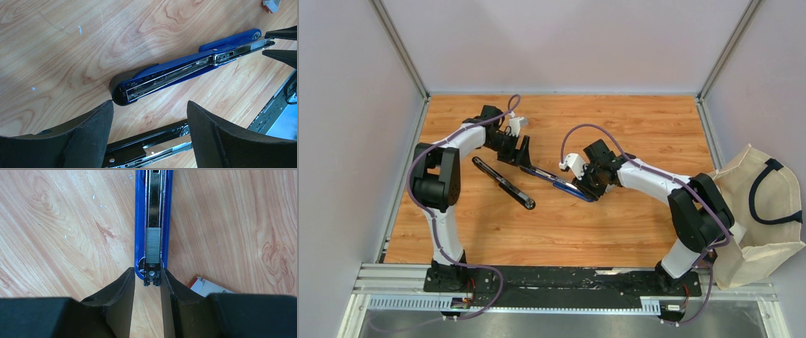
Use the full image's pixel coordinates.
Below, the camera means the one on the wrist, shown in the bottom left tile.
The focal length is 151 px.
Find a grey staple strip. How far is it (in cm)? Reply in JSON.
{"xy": [153, 245], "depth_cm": 13.4}
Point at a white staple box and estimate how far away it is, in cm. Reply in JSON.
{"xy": [210, 287], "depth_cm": 17.9}
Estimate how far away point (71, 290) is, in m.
0.188
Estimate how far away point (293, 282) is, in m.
0.184
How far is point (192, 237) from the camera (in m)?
0.162
